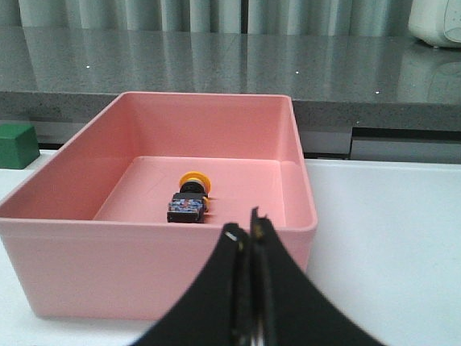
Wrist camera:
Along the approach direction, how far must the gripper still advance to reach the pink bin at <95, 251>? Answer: Around 14.5 centimetres forward.
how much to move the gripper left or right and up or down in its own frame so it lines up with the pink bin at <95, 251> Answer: Go 11.0 centimetres left and 10.4 centimetres down.
